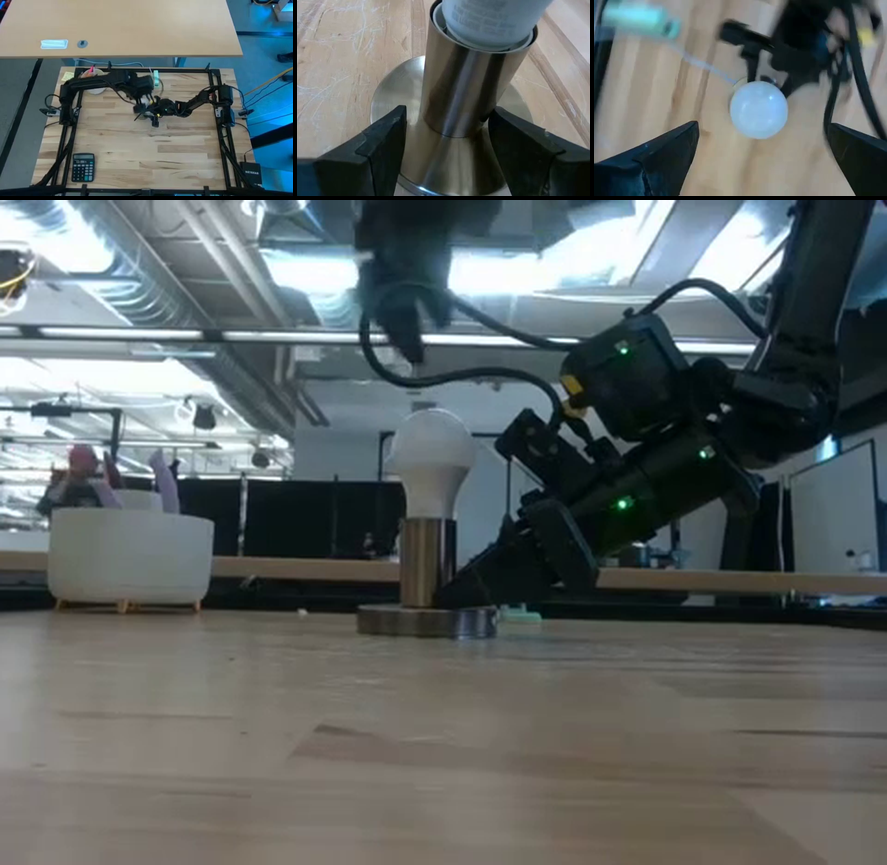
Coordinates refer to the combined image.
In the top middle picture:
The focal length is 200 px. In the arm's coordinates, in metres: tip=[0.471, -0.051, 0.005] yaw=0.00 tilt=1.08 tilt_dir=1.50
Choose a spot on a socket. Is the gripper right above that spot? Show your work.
Socket: at (470, 91)
Going straight down, the gripper lands at: (447, 119)
Error right in the picture ≈ 0.001 m
Error up in the picture ≈ -0.008 m (measured in the arm's xy plane; from this camera angle, the point appears above the landing spot)
Picture right, in the arm's axes = (cos(yaw), sin(yaw)) = (cos(0.00), sin(0.00)) = (1.000, 0.000)
Picture up, in the arm's axes = (-sin(yaw), cos(yaw)) = (0.000, 1.000)
Move = error right * picture right + error up * picture up = 0.001 * (1.000, 0.000) + (-0.008) * (0.000, 1.000) = (0.001, -0.008) m
New position = tip + move = (0.471, -0.051) + (0.001, -0.008) = (0.472, -0.059) m
Length of the move = sqrt(0.001^2 + (-0.008)^2) = 0.008 m
Lined up (within 0.02 m)? 0.008 < 0.02, so yes
